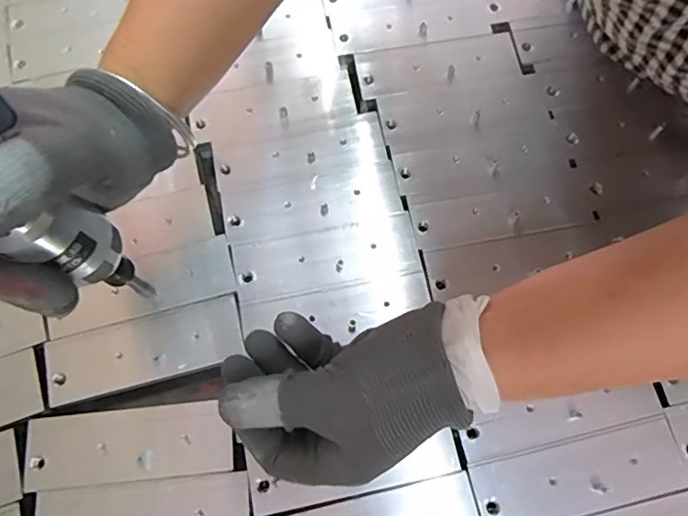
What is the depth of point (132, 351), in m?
0.336
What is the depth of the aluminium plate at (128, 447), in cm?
31.9
